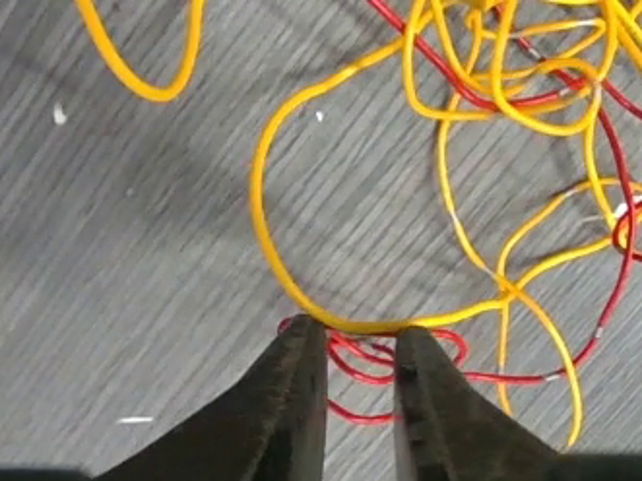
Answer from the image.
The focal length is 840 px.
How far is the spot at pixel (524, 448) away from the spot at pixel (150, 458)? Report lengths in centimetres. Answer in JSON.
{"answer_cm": 3.8}
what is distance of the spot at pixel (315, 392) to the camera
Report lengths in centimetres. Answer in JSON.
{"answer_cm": 11.6}
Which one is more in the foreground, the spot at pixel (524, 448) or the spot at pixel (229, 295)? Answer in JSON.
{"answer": "spot at pixel (524, 448)"}
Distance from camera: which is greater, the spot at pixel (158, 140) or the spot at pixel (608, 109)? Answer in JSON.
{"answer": "spot at pixel (608, 109)"}
